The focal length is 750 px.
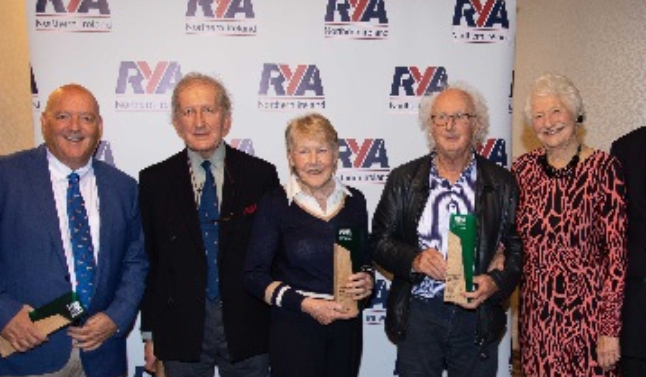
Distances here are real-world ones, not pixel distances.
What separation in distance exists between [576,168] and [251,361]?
4.89 ft

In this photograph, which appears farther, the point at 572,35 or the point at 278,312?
the point at 572,35

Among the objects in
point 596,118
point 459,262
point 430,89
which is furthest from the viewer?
point 596,118

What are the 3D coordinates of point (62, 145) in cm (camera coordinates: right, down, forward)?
(-92, -15, 281)

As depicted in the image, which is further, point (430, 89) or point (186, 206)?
point (430, 89)

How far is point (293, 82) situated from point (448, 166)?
3.28 ft

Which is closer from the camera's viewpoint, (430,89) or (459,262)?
(459,262)

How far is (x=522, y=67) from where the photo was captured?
22.4 ft

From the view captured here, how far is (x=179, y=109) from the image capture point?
301 cm

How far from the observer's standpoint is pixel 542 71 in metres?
6.77

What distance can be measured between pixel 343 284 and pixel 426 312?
0.41 metres

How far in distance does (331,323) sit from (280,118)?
3.92 ft

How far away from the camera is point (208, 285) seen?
2.99 m

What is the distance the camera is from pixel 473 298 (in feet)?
8.89

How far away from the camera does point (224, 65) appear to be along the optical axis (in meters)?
3.55

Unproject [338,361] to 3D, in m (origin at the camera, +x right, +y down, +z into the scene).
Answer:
(0.06, 0.65, 2.80)

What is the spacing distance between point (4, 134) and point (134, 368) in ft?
8.85

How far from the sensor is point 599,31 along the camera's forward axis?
6.50m

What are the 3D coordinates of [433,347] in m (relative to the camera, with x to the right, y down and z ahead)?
(0.44, 0.63, 2.90)

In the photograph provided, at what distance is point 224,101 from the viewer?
3050 millimetres

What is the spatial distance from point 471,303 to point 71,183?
1.52m

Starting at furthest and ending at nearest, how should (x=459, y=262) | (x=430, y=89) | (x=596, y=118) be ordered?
(x=596, y=118), (x=430, y=89), (x=459, y=262)

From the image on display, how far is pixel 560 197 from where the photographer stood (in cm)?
273
